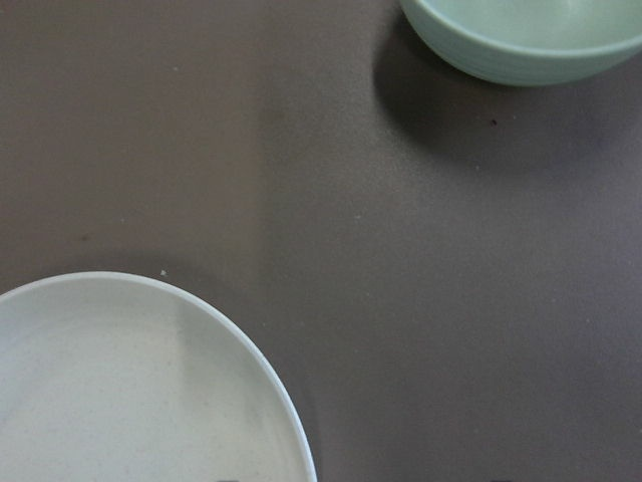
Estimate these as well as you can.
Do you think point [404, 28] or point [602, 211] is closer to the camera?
Point [602, 211].
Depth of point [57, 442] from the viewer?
Approx. 21.0 centimeters.
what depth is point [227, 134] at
Approx. 24.2 centimeters.
